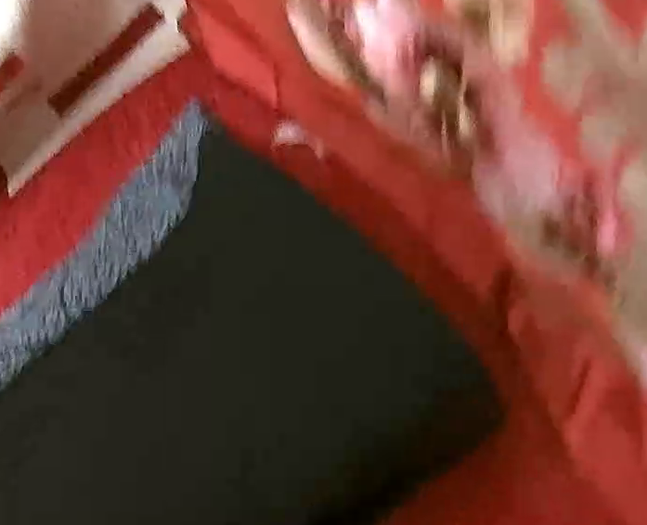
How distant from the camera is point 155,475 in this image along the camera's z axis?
16.1 cm

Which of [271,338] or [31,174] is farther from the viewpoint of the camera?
[31,174]

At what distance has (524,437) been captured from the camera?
0.437 ft

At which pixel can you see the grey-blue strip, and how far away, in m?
(61,313), 0.207 m

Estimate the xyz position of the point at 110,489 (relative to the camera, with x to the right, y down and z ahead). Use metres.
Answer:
(-0.069, 0.071, 0.164)

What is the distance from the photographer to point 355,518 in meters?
0.137

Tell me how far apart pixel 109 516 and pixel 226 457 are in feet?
0.157

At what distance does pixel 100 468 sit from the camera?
169 mm

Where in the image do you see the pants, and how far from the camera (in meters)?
(135, 416), 0.173 meters

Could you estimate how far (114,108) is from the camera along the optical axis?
0.278m

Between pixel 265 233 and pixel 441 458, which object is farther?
pixel 265 233

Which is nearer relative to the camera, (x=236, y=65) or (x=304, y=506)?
(x=304, y=506)

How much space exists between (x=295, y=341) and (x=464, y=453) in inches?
2.24

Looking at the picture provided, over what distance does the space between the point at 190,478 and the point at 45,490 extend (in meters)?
0.064

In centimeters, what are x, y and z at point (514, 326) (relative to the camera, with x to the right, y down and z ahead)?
(5.3, 1.6, 15.3)

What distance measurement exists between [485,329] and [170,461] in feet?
0.335

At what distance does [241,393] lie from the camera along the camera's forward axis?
0.531ft

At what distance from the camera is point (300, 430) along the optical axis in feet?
0.487

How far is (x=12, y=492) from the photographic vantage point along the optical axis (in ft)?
0.580
